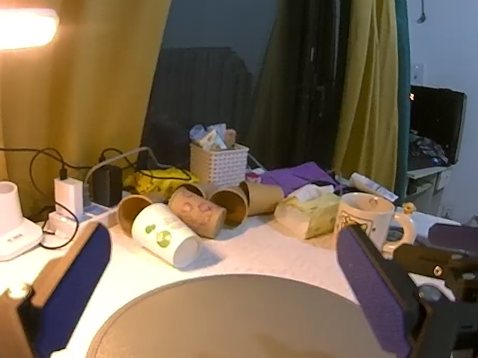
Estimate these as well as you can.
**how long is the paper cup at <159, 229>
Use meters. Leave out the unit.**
0.101

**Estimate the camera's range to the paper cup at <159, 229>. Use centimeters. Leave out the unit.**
41.1

